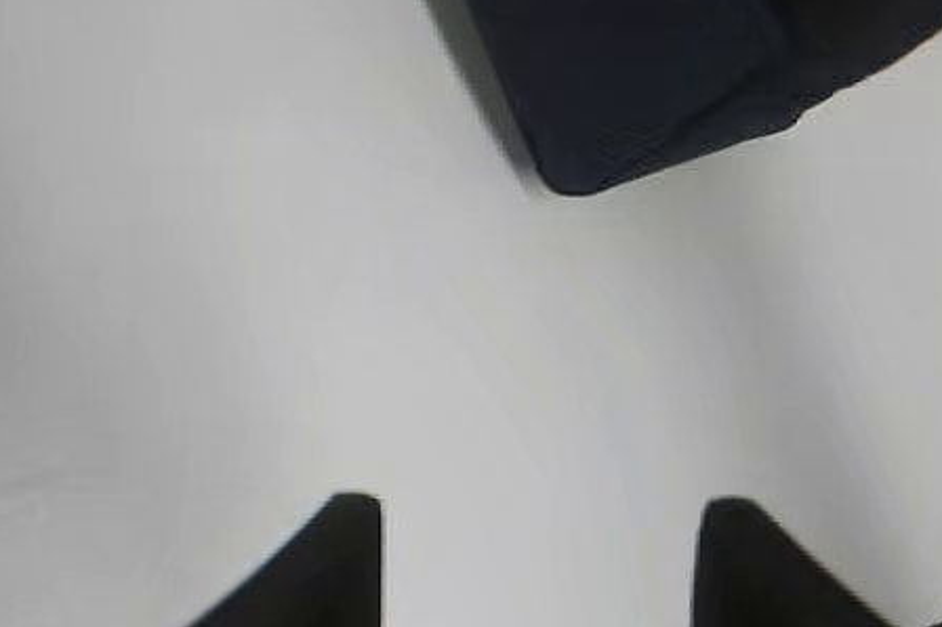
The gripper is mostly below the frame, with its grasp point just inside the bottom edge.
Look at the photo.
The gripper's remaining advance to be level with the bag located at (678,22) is 26.9 cm.
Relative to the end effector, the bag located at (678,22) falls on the right.
